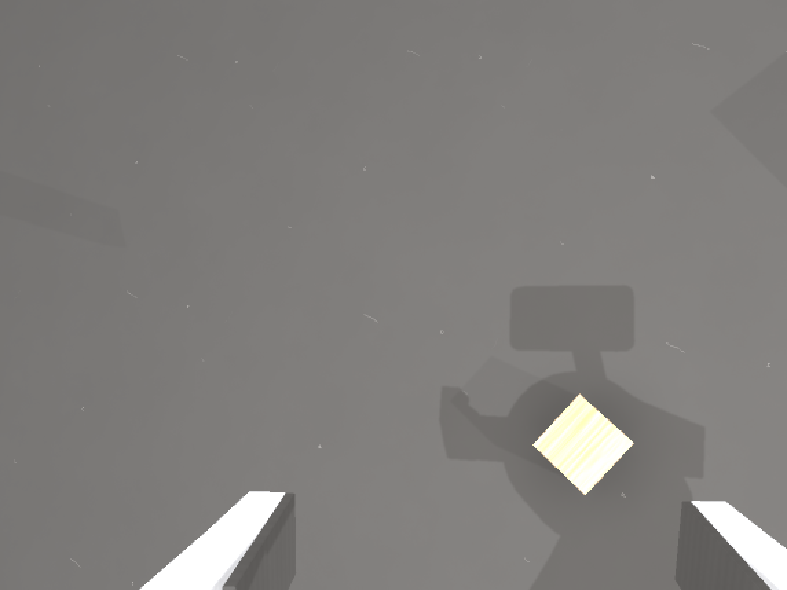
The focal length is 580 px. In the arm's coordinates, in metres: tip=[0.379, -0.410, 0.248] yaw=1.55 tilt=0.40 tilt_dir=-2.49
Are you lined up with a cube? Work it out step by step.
Cube: at (582, 444)
Where the gripper would land: (559, 468)
Error right in the image ≈ 0.016 m
Error up in the image ≈ 0.015 m
Image right, in the arm's axes = (cos(yaw), sin(yaw)) = (cos(1.55), sin(1.55)) = (0.021, 1.000)
Image up, in the arm's axes = (-sin(yaw), cos(yaw)) = (-1.000, 0.021)
Move = error right * image right + error up * image up = 0.016 * (0.021, 1.000) + 0.015 * (-1.000, 0.021) = (-0.015, 0.016) m
New position = tip + move = (0.379, -0.410) + (-0.015, 0.016) = (0.364, -0.394) m
Length of the move = sqrt((-0.015)^2 + 0.016^2) = 0.022 m
Lined up (within 0.02 m)? 0.022 >= 0.02, so no
